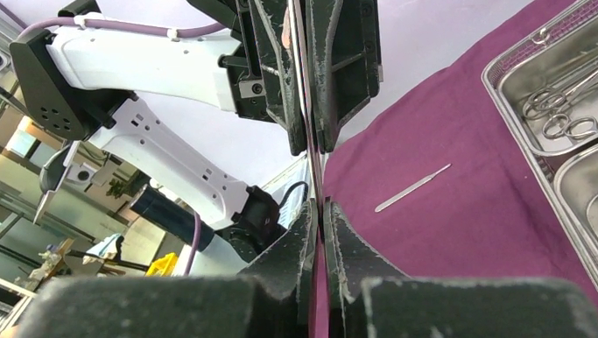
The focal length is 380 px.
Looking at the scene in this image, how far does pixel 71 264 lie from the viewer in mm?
4377

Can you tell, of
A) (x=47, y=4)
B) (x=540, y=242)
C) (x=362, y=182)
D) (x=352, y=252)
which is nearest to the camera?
(x=352, y=252)

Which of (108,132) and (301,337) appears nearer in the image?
(301,337)

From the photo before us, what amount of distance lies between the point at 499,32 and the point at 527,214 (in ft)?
1.14

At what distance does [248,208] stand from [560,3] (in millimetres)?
520

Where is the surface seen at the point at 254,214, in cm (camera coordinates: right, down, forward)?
(-6.1, 6.4, 53.4)

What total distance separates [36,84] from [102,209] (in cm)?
549.7

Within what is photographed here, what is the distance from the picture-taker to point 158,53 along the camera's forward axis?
1.100 feet

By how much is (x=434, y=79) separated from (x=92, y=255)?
408.6 cm

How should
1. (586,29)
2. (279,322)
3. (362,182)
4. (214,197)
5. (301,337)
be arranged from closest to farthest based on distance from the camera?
(279,322), (301,337), (586,29), (214,197), (362,182)

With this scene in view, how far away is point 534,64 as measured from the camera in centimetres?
40.5

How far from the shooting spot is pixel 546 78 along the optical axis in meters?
0.41

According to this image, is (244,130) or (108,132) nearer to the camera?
(108,132)

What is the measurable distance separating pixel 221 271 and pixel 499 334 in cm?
82.1

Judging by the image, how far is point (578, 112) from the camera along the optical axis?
36.4cm

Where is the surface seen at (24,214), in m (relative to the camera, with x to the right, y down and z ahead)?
(-3.155, 0.532, 4.581)

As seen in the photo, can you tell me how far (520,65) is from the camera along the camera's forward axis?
0.41 meters

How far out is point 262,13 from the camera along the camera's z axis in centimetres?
15.8

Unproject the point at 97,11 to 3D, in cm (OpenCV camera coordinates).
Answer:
(-20.4, -16.0, 39.7)

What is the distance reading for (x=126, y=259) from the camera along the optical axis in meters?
4.47

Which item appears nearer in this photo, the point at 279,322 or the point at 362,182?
the point at 279,322

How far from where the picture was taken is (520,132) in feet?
1.09

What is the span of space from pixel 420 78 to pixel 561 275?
0.49m
